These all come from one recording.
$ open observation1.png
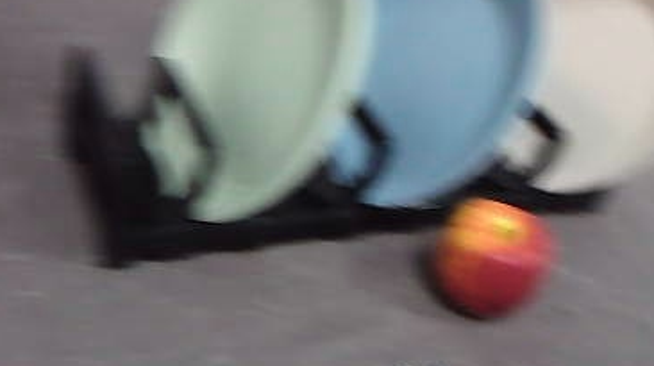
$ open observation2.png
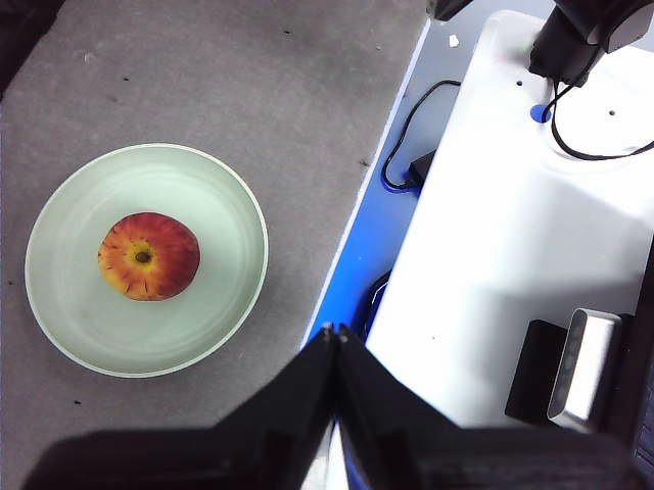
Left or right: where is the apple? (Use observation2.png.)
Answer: Left.
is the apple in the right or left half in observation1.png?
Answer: Right.
